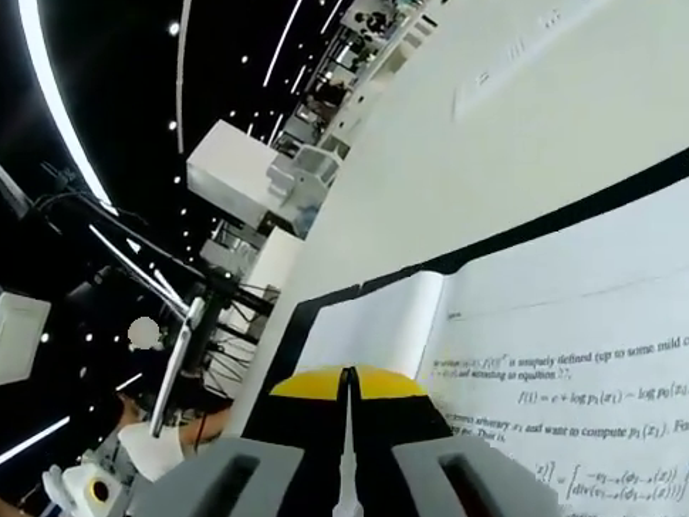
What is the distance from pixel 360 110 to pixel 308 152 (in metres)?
0.919

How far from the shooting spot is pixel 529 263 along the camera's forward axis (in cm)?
8.1

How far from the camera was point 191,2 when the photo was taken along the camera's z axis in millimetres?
1762

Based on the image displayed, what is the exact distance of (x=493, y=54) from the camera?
0.203m

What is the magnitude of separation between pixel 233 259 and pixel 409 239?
4958 mm

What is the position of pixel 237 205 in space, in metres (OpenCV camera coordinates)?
(-1.632, -0.800, 4.346)

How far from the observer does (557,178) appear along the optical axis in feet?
0.316

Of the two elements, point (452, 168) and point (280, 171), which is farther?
point (280, 171)

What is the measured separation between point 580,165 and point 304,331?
27.6 centimetres

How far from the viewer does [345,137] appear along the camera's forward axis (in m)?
2.760

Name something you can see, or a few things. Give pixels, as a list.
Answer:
- printed page [615, 361]

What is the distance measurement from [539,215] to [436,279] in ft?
0.170

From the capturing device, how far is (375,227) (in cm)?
26.7

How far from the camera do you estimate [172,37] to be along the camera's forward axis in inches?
84.32

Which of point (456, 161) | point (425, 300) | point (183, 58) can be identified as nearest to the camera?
point (425, 300)

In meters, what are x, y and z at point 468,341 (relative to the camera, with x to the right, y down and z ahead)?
(0.040, 0.027, 0.089)

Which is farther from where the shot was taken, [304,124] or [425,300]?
[304,124]

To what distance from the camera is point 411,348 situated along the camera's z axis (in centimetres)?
11.7
